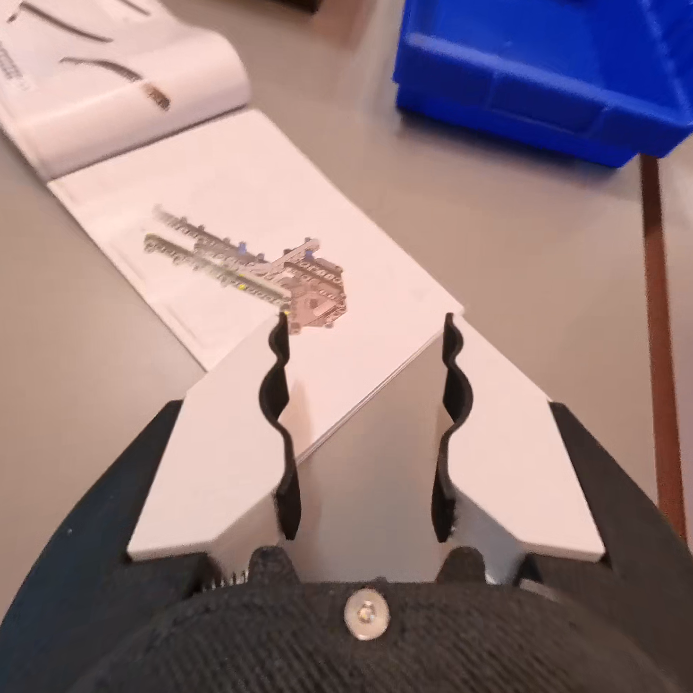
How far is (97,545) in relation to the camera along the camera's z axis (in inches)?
2.48

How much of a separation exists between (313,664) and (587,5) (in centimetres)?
59.2

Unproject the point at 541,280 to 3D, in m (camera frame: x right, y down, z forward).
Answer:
(0.123, -0.042, 0.233)

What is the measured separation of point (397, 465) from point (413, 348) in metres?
0.061

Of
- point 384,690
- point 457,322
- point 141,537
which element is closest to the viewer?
point 384,690

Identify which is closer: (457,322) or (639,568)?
(639,568)

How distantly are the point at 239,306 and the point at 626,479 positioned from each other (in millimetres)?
171

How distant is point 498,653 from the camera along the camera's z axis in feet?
0.148

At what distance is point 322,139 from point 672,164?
302 mm

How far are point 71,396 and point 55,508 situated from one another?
44mm

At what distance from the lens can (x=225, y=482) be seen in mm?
72

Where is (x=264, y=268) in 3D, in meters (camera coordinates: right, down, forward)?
(-0.043, -0.042, 0.207)

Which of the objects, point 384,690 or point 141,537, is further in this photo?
point 141,537

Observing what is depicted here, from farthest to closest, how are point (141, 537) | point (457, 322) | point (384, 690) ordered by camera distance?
point (457, 322), point (141, 537), point (384, 690)

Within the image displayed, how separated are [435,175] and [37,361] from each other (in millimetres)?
246

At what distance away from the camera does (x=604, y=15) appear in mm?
359

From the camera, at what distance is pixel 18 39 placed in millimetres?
248

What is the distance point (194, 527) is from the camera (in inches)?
2.57

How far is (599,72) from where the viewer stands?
345 mm

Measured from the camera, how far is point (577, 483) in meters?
0.069

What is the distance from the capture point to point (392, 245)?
227mm

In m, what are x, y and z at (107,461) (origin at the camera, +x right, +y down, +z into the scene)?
(-0.096, 0.046, 0.159)
